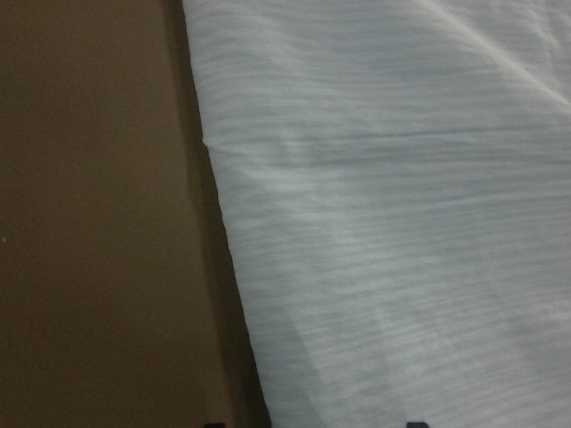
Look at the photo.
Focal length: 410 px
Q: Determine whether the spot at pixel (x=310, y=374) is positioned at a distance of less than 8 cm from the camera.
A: no
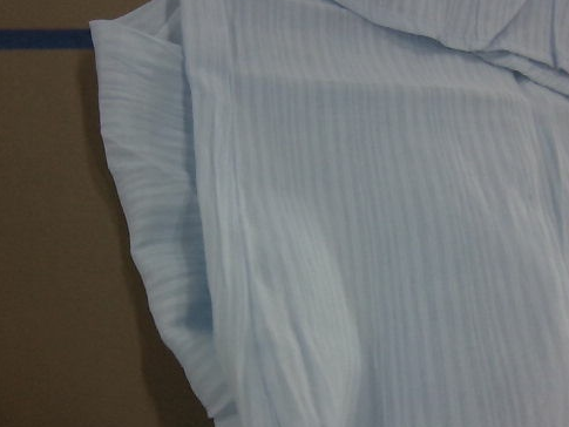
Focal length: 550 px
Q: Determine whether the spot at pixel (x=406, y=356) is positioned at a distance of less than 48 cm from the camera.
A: yes
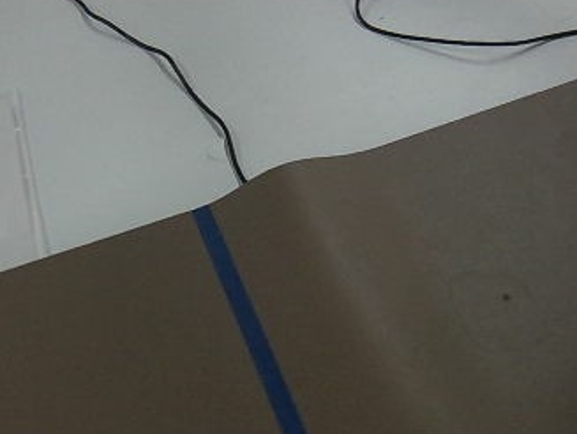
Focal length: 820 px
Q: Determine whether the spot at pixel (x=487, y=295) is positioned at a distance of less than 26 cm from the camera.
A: no
